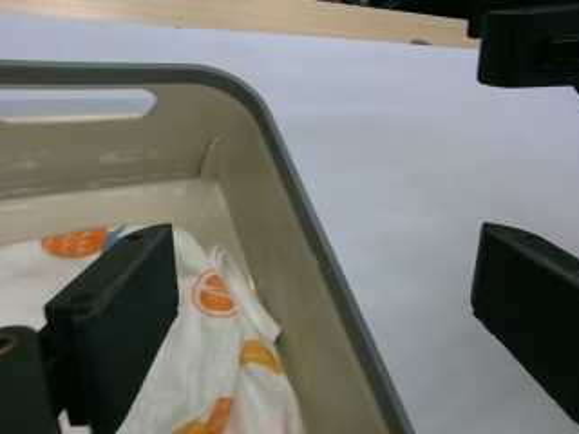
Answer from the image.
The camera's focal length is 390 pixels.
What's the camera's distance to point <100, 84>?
approximately 8.0 inches
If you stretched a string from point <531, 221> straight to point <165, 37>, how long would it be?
approximately 16.2 inches
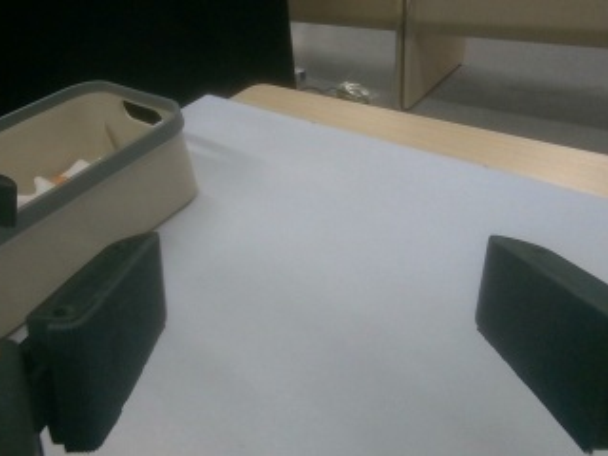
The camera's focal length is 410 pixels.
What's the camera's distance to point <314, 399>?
approximately 9.5 inches
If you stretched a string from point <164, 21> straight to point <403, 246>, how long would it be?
approximately 38.8 inches
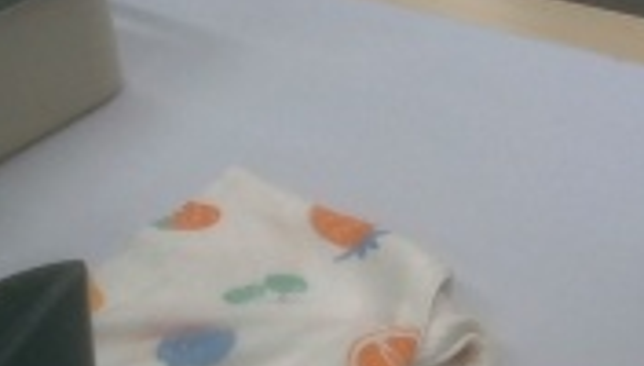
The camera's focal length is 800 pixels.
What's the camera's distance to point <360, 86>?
approximately 17.3 inches
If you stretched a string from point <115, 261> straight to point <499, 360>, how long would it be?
approximately 6.0 inches
